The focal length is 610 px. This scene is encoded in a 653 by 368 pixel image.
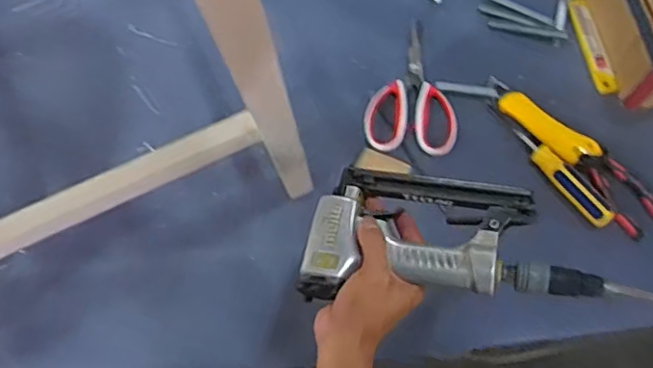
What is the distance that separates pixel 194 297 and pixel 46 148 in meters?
0.278

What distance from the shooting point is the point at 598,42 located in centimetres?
78.2

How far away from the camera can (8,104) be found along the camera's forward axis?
0.831 metres

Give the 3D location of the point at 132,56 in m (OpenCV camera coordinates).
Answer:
(-0.258, -0.170, 0.818)

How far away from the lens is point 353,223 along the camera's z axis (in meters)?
0.554

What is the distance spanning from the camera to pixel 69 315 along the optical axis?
745mm

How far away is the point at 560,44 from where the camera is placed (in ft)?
2.546

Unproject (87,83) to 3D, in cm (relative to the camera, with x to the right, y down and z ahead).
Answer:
(-31.7, -13.4, 82.0)

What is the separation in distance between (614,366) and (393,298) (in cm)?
97.5

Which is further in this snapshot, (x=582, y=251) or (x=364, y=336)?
(x=582, y=251)

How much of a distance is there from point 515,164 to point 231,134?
0.367 meters

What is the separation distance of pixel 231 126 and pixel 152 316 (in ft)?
0.996

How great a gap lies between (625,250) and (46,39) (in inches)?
31.65

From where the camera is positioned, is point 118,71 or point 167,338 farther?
point 118,71

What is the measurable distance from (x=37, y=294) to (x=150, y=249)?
0.460 feet

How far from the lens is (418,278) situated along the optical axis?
0.535 metres

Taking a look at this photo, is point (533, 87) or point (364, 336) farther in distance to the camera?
point (533, 87)

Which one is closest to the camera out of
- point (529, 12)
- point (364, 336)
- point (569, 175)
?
point (364, 336)

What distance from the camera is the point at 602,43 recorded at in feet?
2.570

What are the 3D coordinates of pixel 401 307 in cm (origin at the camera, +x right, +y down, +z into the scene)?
(6.4, 10.5, 51.6)

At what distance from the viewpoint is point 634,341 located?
1.198 meters

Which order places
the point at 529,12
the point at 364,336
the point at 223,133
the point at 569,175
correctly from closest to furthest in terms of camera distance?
the point at 364,336 → the point at 223,133 → the point at 569,175 → the point at 529,12

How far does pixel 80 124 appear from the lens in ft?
2.641
